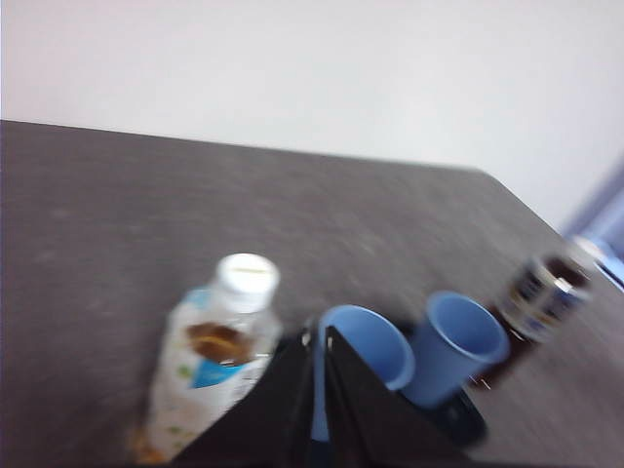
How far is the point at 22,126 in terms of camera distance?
1.936ft

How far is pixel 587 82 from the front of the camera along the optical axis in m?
1.000

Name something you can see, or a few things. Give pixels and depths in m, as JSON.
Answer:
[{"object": "pale bottle", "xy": [216, 356], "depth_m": 0.238}, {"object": "cups", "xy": [366, 341], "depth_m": 0.404}]

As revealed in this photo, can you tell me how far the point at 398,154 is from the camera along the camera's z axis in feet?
3.028

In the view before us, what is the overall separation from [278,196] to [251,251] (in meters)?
0.144

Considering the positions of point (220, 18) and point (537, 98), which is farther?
point (537, 98)

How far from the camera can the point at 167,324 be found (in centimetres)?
44.1

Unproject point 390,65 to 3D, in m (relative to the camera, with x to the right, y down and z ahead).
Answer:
(0.122, -0.290, 0.761)

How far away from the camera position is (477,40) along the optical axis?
799mm

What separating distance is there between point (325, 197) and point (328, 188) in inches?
1.14

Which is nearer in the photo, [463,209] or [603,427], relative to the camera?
[603,427]

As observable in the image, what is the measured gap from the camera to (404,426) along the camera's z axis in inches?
2.96

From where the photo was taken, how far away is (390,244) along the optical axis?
2.283 feet

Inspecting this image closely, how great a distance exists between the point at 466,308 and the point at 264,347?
278 mm

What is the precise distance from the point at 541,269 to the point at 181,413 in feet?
1.202

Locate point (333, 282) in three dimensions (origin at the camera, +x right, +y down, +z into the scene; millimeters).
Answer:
(19, 62, 580)

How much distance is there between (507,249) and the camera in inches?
32.48

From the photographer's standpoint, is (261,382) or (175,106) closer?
(261,382)
